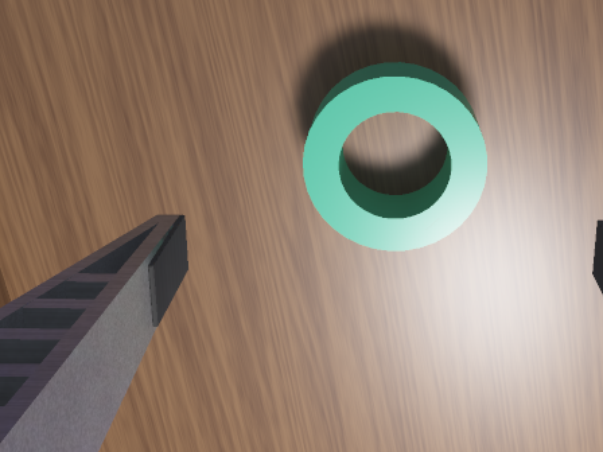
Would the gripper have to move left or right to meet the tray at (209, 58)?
Left, no doubt.
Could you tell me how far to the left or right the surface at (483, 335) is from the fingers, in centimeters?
It comes to 3.0 cm right.
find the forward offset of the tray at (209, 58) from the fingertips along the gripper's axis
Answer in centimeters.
9.6 cm or so.
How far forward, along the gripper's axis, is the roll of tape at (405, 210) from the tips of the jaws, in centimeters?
Approx. 8.2 cm.
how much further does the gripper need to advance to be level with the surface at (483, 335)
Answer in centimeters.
Around 9.5 cm to go.
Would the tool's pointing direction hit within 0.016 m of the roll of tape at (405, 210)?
No.
